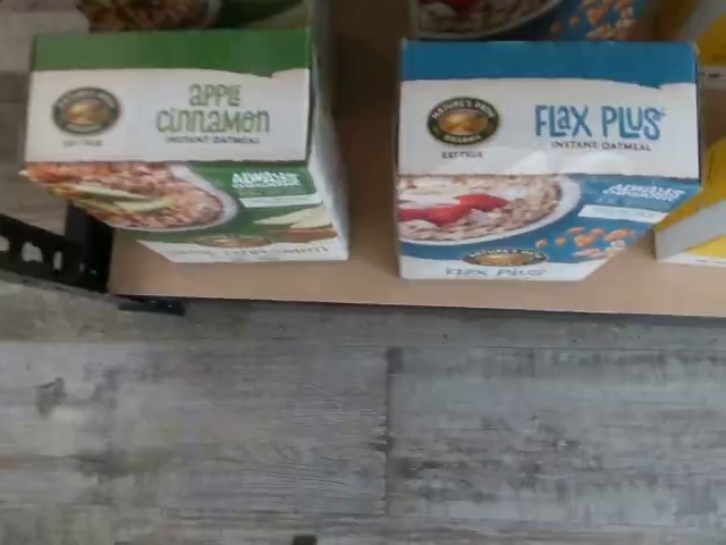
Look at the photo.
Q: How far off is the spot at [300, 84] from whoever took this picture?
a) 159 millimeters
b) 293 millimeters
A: b)
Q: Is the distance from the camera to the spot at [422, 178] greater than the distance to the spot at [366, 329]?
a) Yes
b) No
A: b)
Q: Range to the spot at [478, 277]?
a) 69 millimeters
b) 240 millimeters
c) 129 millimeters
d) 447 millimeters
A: d)
